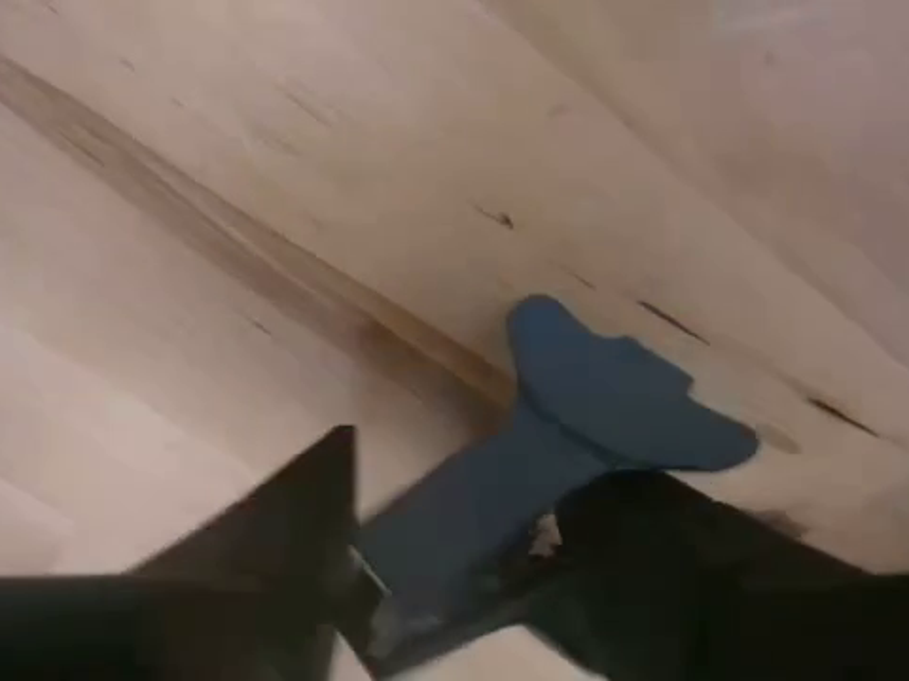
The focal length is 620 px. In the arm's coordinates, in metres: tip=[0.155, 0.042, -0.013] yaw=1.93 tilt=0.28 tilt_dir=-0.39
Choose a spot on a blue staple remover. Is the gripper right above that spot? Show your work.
Blue staple remover: pixel (606, 405)
Where the gripper would land: (460, 448)
Gap right in the picture: about 0.021 m
Gap up in the picture: about 0.019 m
Picture right, in the arm's axes = (cos(yaw), sin(yaw)) = (cos(1.93), sin(1.93)) = (-0.352, 0.936)
Picture up, in the arm's axes = (-sin(yaw), cos(yaw)) = (-0.936, -0.352)
Move = gap right * picture right + gap up * picture up = 0.021 * (-0.352, 0.936) + 0.019 * (-0.936, -0.352) = (-0.025, 0.013) m
New position = tip + move = (0.155, 0.042) + (-0.025, 0.013) = (0.130, 0.055) m
Distance to move = sqrt((-0.025)^2 + 0.013^2) = 0.028 m
Lined up (within 0.02 m)? 0.028 >= 0.02, so no
